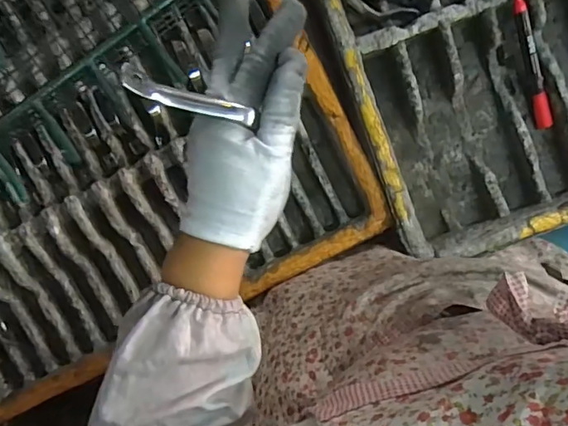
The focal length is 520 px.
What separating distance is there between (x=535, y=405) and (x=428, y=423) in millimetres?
42

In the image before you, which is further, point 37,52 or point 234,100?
point 37,52

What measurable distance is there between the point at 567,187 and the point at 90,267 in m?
0.584

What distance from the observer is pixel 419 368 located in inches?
12.62

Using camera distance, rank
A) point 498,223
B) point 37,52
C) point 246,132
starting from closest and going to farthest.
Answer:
1. point 246,132
2. point 37,52
3. point 498,223

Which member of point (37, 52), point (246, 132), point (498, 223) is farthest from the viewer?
point (498, 223)

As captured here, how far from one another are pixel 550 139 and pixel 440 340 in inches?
15.95

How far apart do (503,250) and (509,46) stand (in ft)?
0.817

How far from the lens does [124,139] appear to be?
0.617 metres

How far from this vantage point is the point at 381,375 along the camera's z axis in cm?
32.8

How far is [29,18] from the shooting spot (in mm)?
375

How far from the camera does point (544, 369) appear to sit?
0.688 ft

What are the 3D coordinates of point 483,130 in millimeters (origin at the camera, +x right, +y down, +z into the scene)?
(245, -100, 641)

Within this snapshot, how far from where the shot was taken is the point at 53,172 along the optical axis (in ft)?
2.029

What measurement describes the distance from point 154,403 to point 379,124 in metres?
0.383

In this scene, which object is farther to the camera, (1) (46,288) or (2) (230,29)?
(1) (46,288)

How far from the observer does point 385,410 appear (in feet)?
0.766

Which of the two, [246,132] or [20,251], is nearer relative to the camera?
[246,132]

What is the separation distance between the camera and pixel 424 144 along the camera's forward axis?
642 mm

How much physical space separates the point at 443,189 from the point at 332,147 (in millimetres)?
147

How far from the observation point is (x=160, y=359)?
30.0 cm

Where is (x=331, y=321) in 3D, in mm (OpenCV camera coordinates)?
(42, 97, 457)

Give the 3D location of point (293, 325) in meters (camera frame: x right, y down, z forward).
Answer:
(0.010, 0.108, 0.492)
